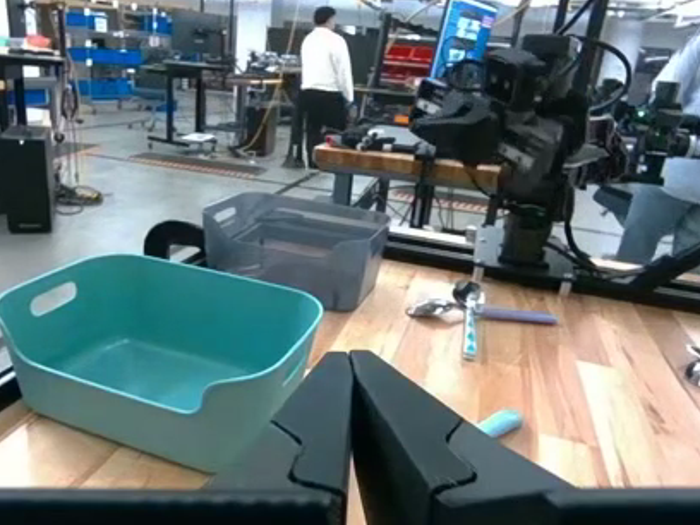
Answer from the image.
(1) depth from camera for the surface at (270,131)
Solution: ~204.4 in
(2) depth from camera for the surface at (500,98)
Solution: ~23.7 in
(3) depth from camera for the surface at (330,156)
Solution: ~71.4 in
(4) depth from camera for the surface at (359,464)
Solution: ~3.5 in
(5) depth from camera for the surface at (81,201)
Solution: ~145.7 in
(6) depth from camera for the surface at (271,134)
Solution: ~205.2 in
